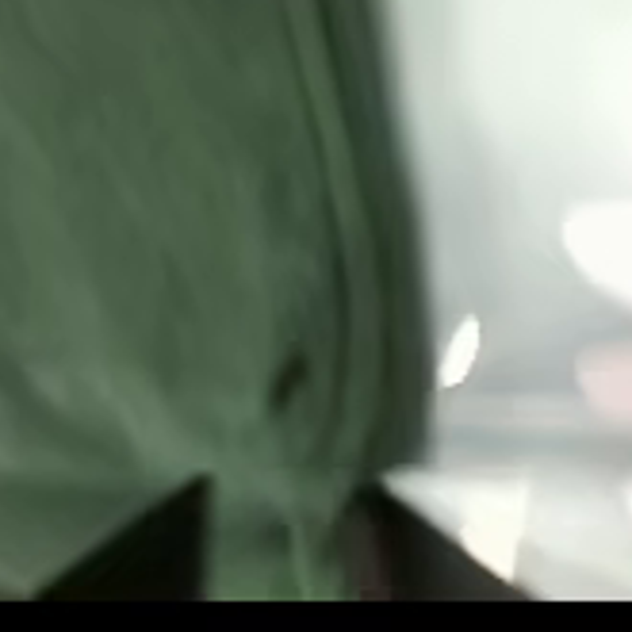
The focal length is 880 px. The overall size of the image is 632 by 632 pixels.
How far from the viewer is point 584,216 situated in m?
0.129

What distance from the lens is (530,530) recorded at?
17.5 centimetres

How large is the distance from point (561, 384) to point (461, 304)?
0.85 inches

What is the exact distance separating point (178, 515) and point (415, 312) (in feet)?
0.194

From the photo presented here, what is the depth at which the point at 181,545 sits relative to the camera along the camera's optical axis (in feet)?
0.513

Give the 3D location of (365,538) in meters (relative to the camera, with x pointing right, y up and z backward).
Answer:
(0.010, -0.045, -0.177)

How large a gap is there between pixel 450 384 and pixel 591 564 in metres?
0.047

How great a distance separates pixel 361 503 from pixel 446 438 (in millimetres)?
26

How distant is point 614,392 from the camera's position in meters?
0.145

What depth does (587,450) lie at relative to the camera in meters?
0.155

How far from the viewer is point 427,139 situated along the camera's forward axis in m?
0.132

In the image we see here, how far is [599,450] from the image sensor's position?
0.154 metres

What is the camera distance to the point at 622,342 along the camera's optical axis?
0.138 m

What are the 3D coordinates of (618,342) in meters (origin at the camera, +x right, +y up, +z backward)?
(0.047, -0.004, -0.139)

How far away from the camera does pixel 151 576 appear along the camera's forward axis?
13.8cm

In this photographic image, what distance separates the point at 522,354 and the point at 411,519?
0.040m

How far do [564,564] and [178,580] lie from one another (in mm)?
76

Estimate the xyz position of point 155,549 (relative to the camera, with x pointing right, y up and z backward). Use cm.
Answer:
(-2.7, -4.0, -14.7)
